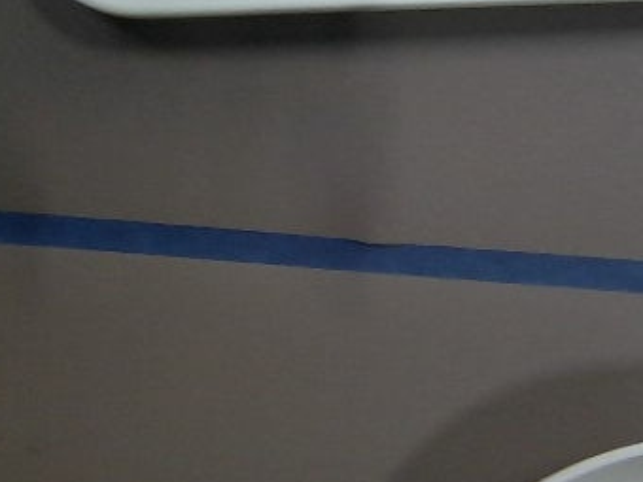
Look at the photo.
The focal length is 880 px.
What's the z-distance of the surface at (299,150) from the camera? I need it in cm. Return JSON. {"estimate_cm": 26.7}
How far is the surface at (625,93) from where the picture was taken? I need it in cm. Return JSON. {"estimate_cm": 26.3}
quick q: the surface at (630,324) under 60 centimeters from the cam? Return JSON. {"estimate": true}
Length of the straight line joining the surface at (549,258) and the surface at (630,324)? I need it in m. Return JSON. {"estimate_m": 0.032}
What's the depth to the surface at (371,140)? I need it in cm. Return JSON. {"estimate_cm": 26.6}
